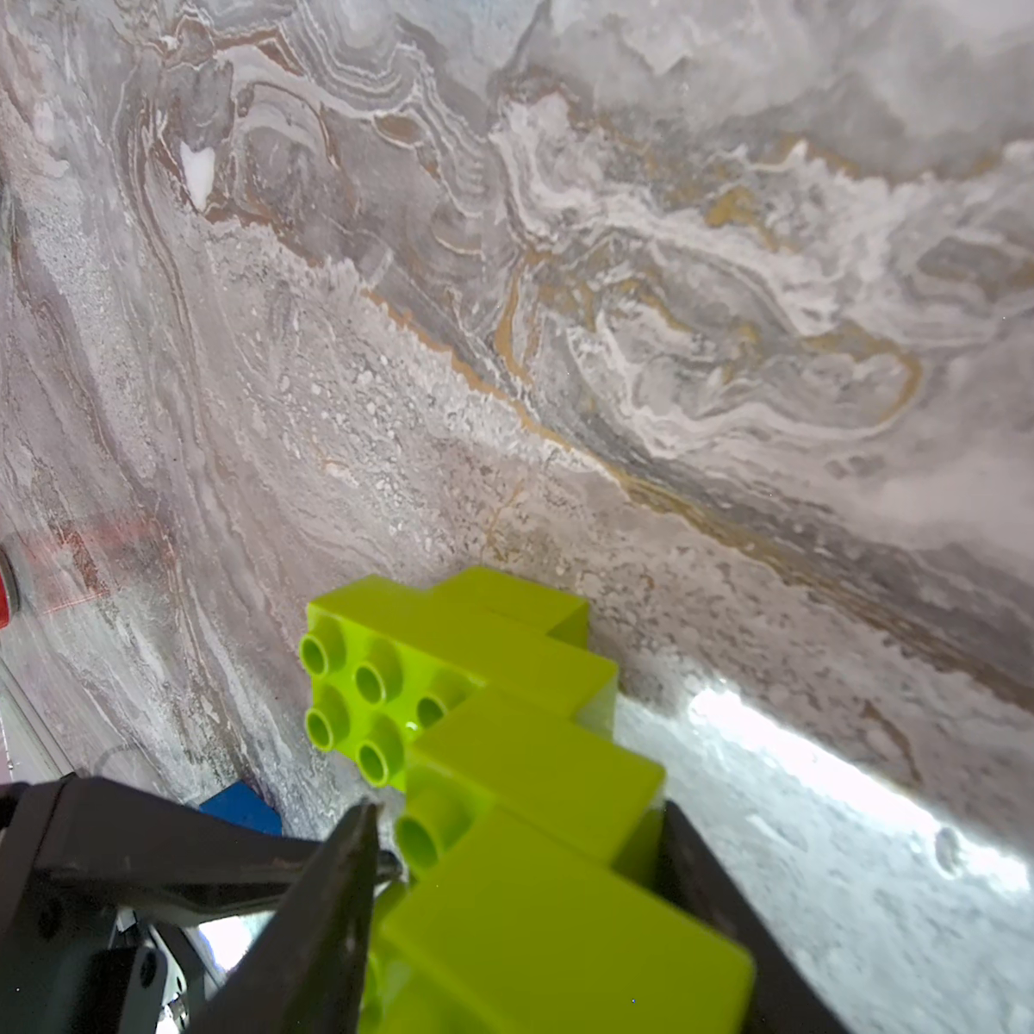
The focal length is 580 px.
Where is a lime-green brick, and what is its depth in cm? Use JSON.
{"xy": [528, 942], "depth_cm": 6.3}
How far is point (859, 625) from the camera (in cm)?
9.7
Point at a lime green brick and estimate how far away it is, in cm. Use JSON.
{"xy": [505, 756], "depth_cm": 8.5}
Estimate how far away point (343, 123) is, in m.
0.145
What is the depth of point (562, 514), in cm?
12.8
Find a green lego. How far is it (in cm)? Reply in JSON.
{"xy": [401, 648], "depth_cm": 11.3}
